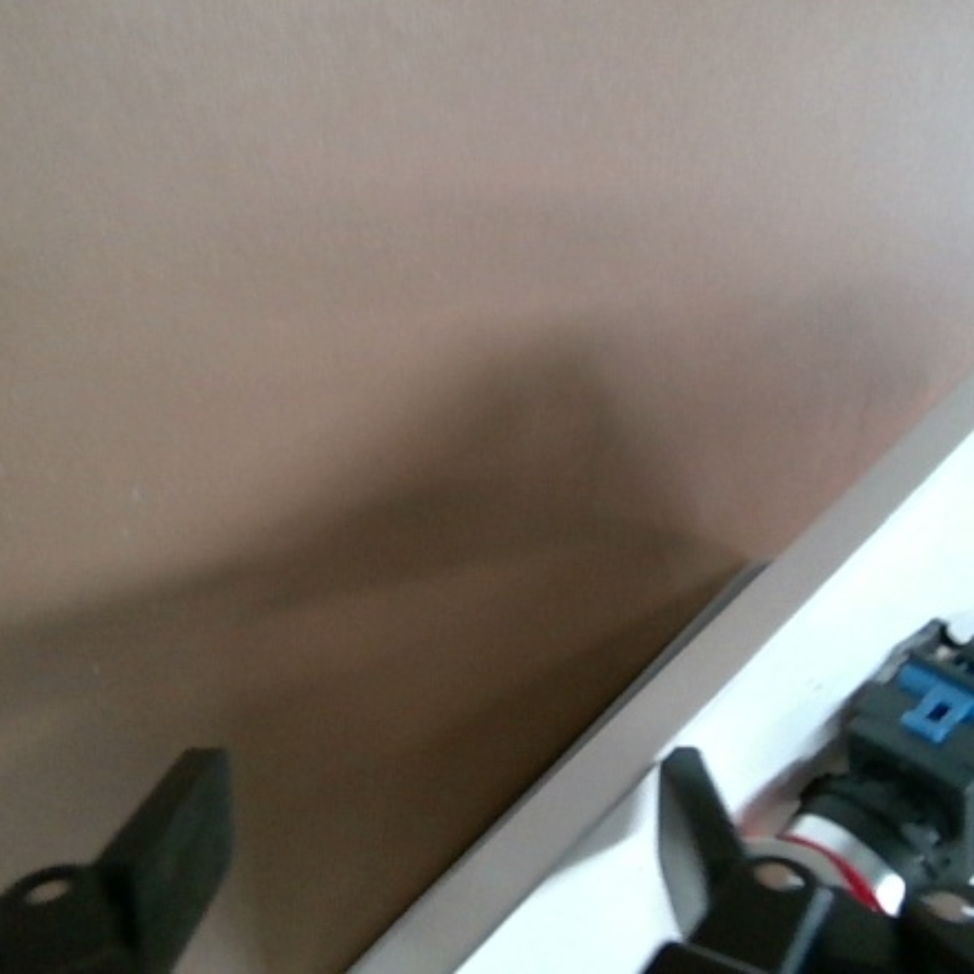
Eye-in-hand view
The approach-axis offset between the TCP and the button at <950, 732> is 1.6 centimetres.
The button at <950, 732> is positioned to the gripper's right.
